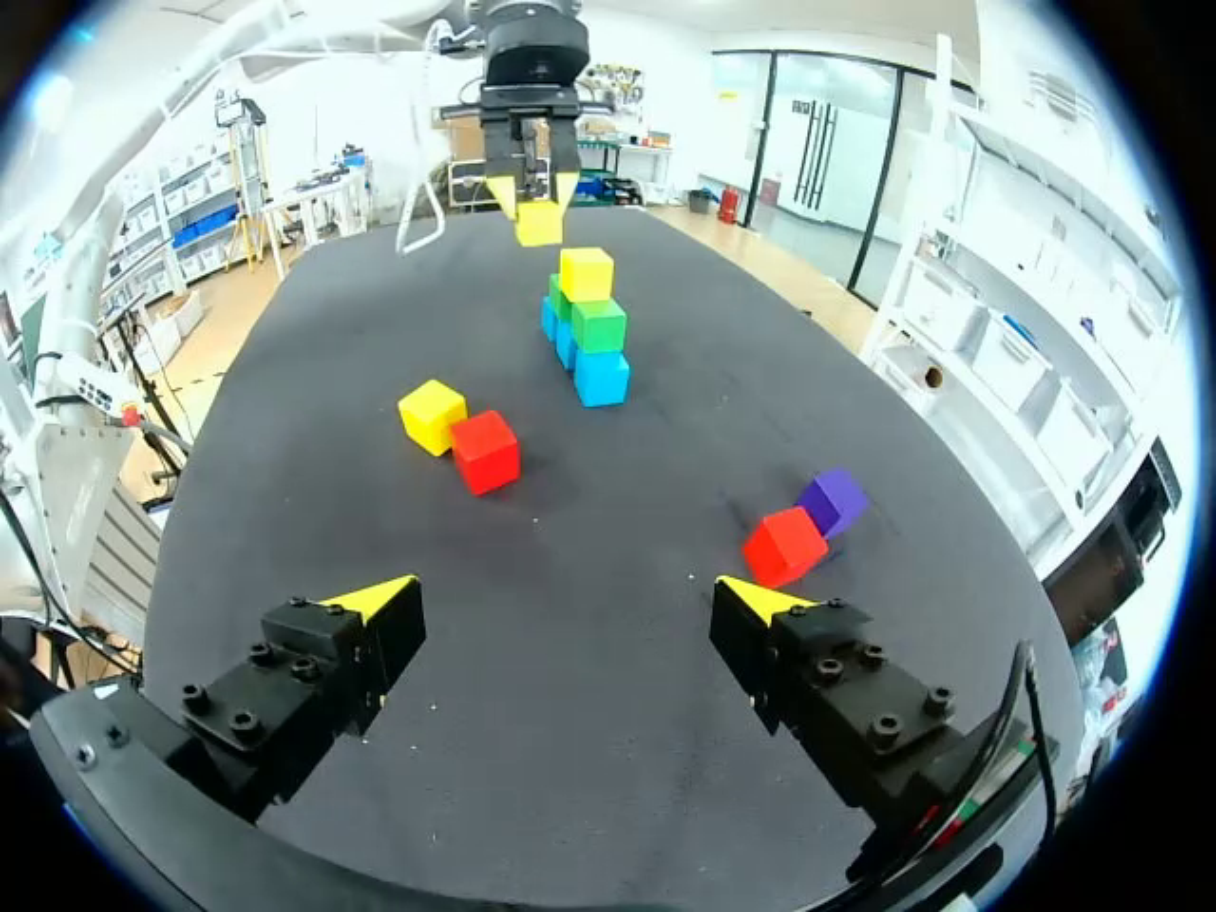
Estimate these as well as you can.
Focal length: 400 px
Q: So that the arms' paths don't cross, which object should the left-hand arm in the image handle, the purple cube at (x=833, y=498) or the end blue cube at (x=601, y=375)?
A: The end blue cube
Q: Would pulling the yellow cube at (x=589, y=266) toward the purple cube at (x=833, y=498) mean dragging it to the left in the image?
A: No
